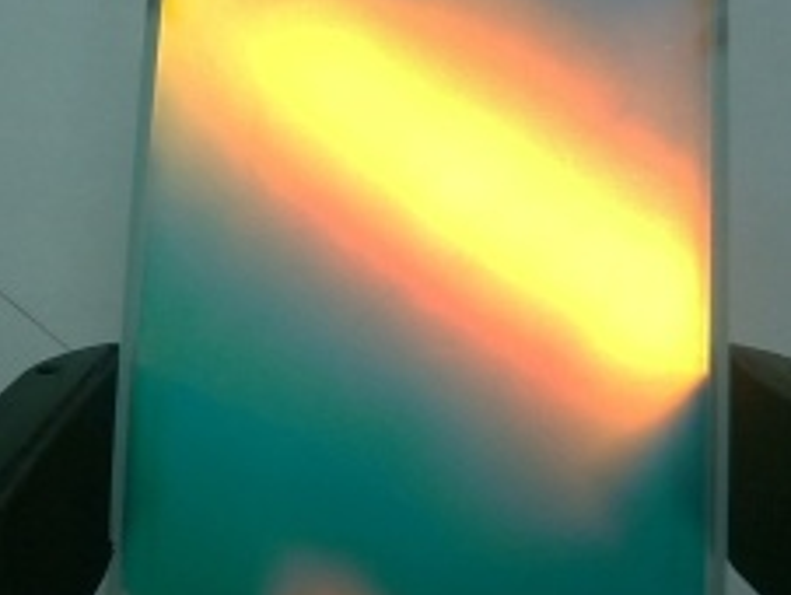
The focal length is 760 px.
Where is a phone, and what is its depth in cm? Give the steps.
Pixel: (421, 456)
Opposite edges: (124, 351), (715, 351)
Size in pixels = 715 − 124 = 591 px
True size ≈ 6.4 cm
Distance from the camera = focal length × true size / size in pixels = 760 × 6.4 / 591 = 8.2 cm
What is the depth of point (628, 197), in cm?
8.3
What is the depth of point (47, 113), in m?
0.15
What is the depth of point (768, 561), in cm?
8.1
